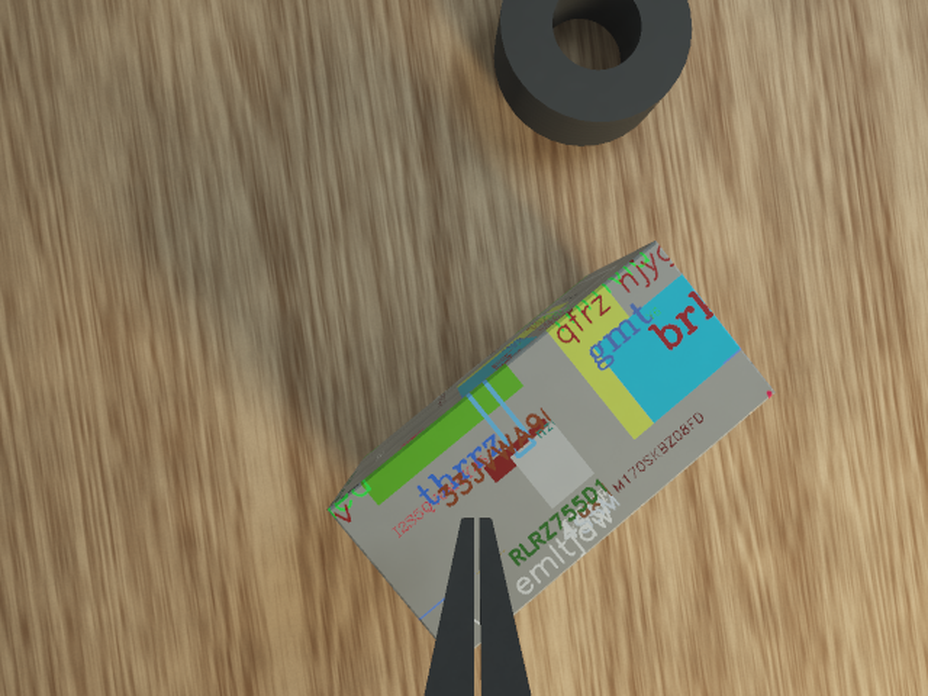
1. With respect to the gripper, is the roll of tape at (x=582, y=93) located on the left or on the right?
Right.
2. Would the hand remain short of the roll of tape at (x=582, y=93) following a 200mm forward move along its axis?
Nope.
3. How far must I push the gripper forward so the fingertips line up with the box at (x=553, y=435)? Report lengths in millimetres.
Around 26mm.
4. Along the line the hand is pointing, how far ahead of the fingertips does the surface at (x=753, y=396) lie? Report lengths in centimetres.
Around 3.3cm.
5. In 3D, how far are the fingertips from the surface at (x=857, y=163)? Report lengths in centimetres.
Around 21.3cm.
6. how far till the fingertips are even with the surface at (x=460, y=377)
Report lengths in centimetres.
Around 8.2cm.
